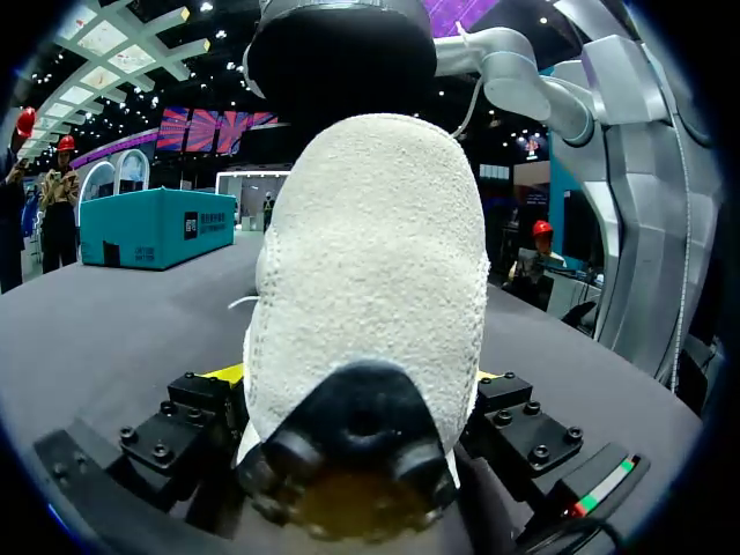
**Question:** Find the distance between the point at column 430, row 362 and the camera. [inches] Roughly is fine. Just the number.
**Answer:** 2

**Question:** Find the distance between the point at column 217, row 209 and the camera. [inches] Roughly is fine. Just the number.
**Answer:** 21

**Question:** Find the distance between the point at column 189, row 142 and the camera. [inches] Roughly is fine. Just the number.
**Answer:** 153

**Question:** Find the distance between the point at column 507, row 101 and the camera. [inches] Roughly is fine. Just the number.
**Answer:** 12

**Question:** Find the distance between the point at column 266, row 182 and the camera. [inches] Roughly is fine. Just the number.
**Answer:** 195

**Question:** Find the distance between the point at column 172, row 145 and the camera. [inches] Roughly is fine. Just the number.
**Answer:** 146

